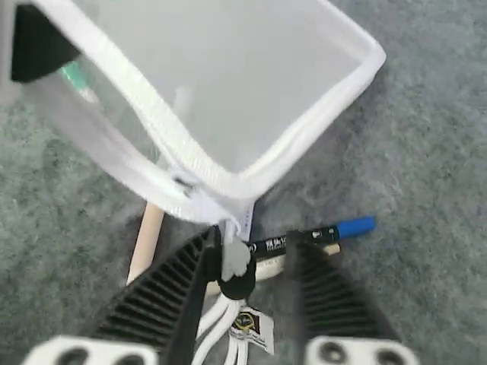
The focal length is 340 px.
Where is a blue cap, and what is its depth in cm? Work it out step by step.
Location: (348, 228)
Edges: (339, 230), (375, 223)
Apparent span = √((375 - 339)² + (230 - 223)²) = 37 px
Actual span ≈ 2.5 cm
Distance = focal length × actual span / apparent span = 340 × 2.5 / 37 = 23.0 cm
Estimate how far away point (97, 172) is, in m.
0.228
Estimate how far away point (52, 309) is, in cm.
20.7
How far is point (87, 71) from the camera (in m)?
0.246
